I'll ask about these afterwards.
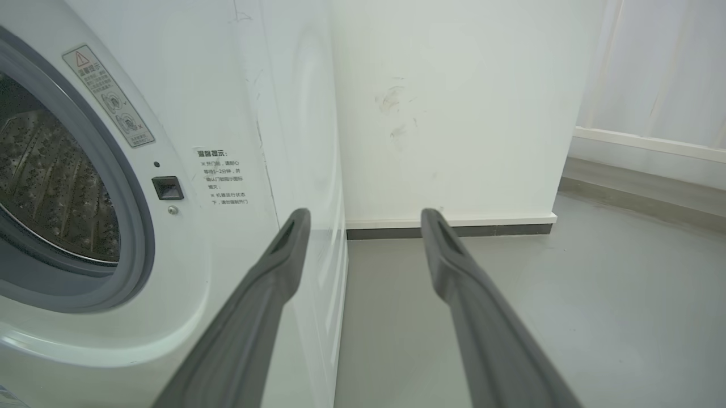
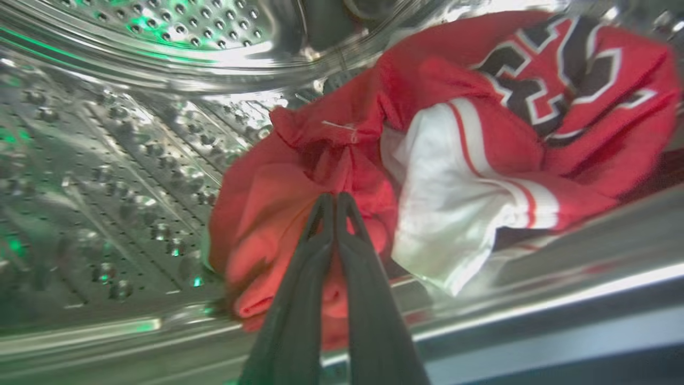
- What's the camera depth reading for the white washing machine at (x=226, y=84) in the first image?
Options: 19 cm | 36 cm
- 19 cm
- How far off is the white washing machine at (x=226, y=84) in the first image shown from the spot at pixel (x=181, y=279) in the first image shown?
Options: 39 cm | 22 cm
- 22 cm
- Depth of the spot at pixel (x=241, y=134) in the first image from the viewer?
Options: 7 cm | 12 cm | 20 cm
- 20 cm
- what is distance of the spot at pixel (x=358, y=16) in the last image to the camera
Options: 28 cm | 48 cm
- 28 cm
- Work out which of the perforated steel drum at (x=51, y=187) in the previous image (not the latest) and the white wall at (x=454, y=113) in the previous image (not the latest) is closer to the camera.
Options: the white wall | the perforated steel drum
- the perforated steel drum
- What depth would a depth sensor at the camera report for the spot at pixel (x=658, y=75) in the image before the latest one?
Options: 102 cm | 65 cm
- 102 cm
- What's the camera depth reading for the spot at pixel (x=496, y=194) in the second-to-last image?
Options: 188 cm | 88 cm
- 88 cm
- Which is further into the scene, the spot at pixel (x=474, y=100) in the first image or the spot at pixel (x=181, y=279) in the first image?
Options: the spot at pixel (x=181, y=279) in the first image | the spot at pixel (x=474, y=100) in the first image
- the spot at pixel (x=474, y=100) in the first image
